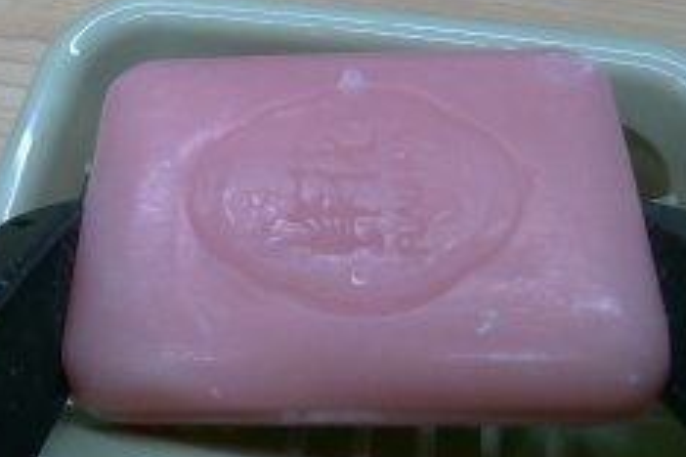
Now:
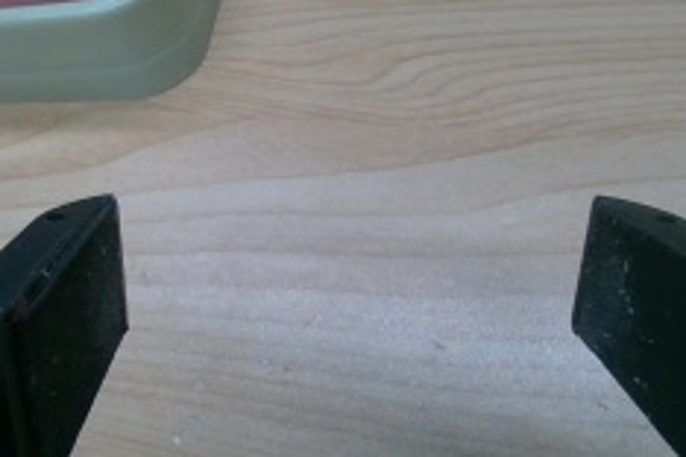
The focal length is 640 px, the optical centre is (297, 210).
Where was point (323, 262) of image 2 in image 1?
out of view
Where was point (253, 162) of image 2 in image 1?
out of view
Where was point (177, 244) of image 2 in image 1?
out of view
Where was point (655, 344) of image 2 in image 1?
on the gripper
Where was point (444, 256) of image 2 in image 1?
out of view
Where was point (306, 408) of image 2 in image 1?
out of view
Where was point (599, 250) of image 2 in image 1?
on the gripper
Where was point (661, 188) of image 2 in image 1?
out of view
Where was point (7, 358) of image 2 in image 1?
on the gripper
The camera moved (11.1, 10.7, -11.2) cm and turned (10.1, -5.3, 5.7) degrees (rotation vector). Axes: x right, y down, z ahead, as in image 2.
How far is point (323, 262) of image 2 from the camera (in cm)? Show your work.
Match in image 1: out of view, so can't triangulate
Depth by eye ≈ 15.5 cm
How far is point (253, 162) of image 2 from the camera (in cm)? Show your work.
Match in image 1: out of view, so can't triangulate
Depth by eye ≈ 17.6 cm
